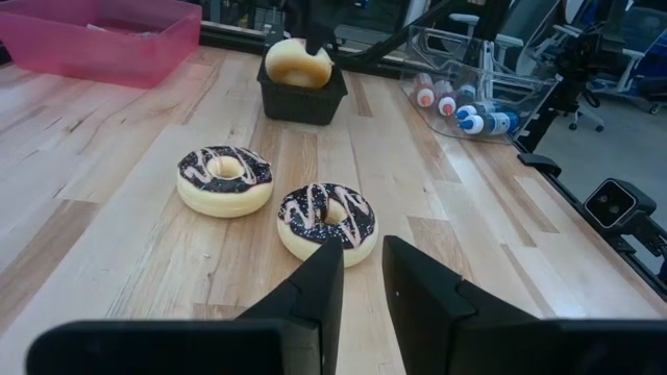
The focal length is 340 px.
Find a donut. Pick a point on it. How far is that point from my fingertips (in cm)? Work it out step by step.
Where the fingertips would meet: pixel (366, 249), depth ≈ 11.0 cm
Donut: pixel (225, 177), depth ≈ 29.7 cm
Ahead = object depth − fingertip depth = 29.7 − 11.0 = 18.7 cm
Right of the fingertips ≈ -10.7 cm
Down from the fingertips ≈ -3.0 cm
Straight-line distance = √(ahead² + right² + down²) = √(18.7² + (-10.7)² + (-3.0)²) = 21.8 cm
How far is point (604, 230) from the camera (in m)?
0.371
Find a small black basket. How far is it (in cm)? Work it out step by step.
Position in the image: (297, 104)
Edge pixels: (261, 89), (341, 96)
Span in the image = √((341 − 261)² + (96 − 89)²) = 80 px
Real span ≈ 9.9 cm
Depth = focal length × real span / span in the image = 340 × 9.9 / 80 = 42.1 cm
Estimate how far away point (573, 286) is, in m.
0.300
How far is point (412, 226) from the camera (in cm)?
32.6
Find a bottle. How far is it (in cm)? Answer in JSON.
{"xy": [487, 124], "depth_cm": 51.8}
